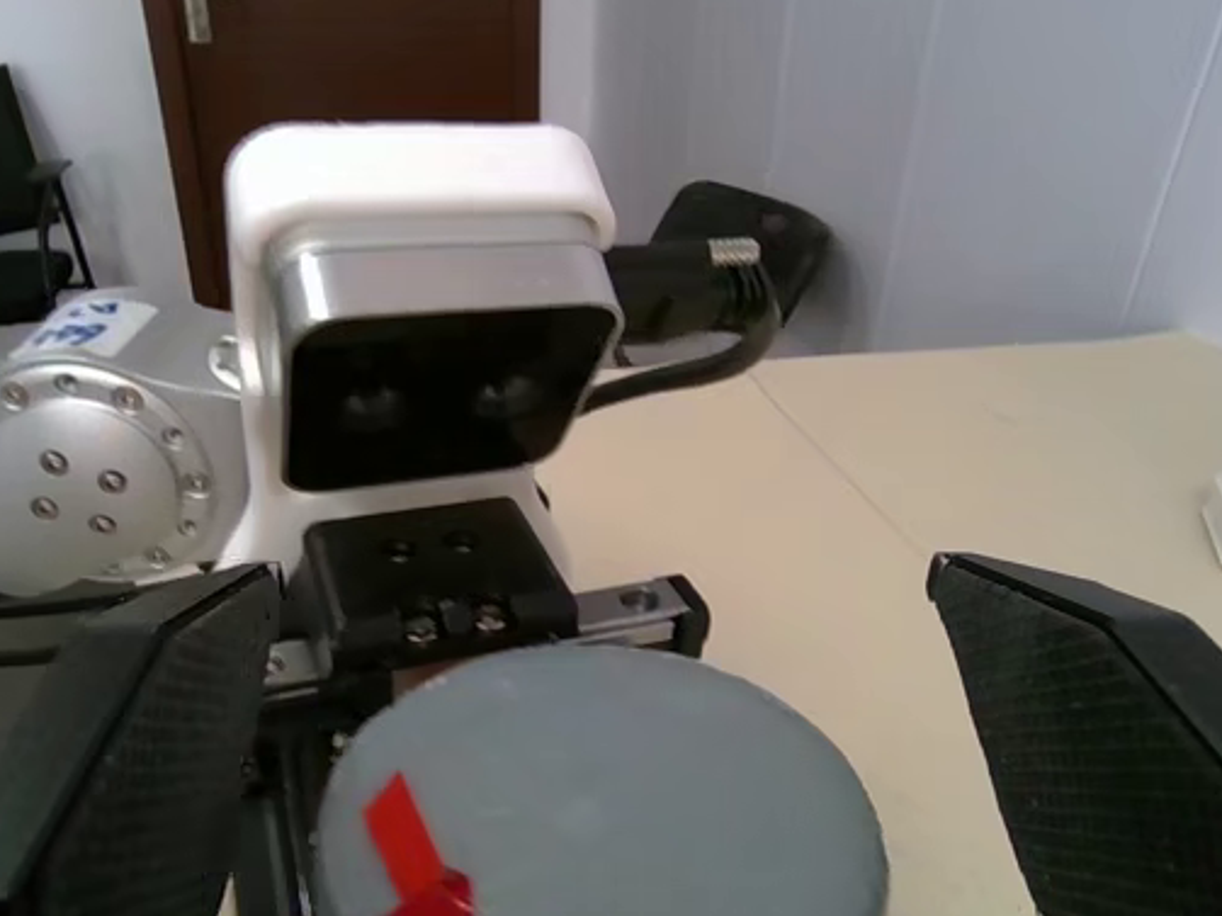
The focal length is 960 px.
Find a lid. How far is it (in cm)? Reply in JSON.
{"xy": [589, 875], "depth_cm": 7.2}
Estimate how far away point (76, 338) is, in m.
0.204
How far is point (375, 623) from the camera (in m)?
0.130
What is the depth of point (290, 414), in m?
0.120
